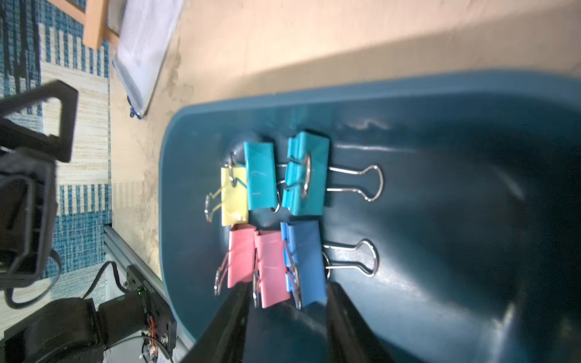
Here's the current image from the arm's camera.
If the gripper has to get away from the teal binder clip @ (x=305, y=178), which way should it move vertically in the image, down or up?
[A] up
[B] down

B

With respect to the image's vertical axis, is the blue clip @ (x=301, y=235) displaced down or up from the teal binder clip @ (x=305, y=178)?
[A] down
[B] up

A

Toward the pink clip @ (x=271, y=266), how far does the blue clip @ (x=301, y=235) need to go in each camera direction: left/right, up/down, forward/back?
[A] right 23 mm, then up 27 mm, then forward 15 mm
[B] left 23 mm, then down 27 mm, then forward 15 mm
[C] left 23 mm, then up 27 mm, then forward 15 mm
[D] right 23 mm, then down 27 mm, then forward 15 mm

B

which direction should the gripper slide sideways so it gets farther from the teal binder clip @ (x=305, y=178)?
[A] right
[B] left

B

